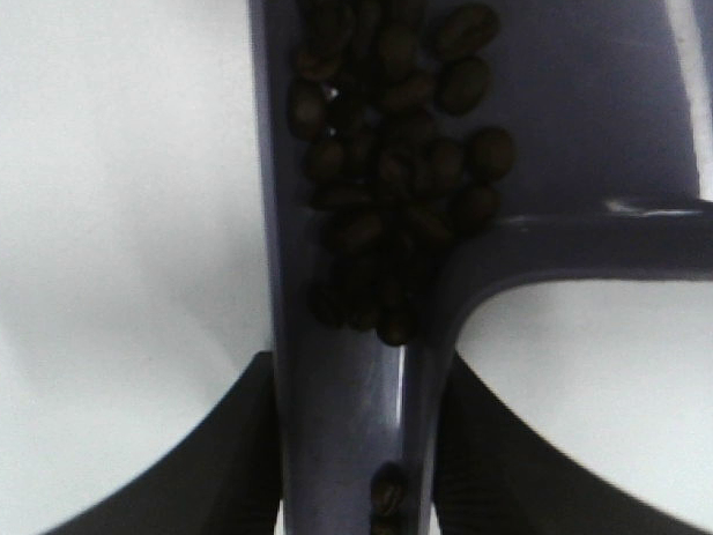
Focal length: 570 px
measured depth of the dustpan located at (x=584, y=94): 11.0 cm
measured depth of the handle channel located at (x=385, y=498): 13.6 cm
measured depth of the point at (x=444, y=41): 10.2 cm
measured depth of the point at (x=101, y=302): 12.7 cm
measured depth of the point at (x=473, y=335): 12.8 cm
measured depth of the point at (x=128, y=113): 11.1 cm
